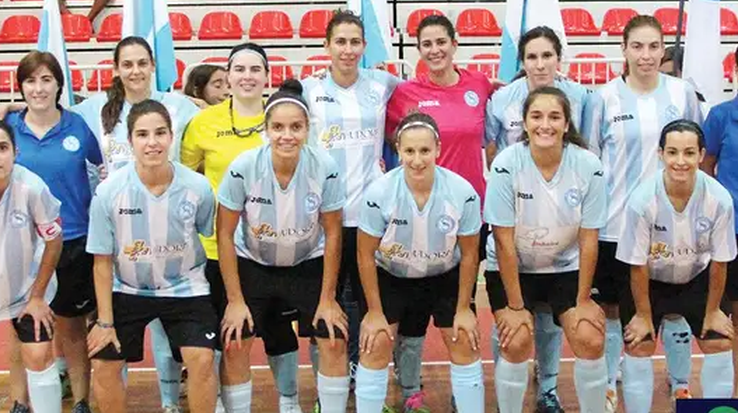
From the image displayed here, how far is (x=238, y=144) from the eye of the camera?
4953mm

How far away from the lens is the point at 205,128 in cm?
501

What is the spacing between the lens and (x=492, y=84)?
5314 millimetres

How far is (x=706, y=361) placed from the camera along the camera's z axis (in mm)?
4556

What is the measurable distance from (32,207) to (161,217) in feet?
1.72

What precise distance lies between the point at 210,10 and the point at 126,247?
34.6ft

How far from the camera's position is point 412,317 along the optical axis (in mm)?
4800

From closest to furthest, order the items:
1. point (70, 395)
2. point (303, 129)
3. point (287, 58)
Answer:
point (303, 129)
point (70, 395)
point (287, 58)

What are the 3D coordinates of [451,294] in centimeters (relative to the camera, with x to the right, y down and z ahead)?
(35, 38, 470)

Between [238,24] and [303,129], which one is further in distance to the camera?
[238,24]

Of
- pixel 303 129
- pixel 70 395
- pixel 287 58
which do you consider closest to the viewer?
pixel 303 129

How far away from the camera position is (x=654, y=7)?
47.7ft

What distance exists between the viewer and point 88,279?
498cm

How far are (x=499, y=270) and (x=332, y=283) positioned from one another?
70 centimetres

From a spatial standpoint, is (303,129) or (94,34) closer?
(303,129)

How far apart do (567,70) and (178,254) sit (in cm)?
713

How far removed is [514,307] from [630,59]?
1290mm

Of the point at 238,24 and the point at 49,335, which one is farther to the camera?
the point at 238,24

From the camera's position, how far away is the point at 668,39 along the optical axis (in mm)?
12564

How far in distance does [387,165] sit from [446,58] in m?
0.63

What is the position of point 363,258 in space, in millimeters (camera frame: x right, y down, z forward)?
(-22, 211, 4509)

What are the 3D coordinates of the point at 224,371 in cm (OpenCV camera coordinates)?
(-60, 69, 467)

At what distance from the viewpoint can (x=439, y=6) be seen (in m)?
14.5
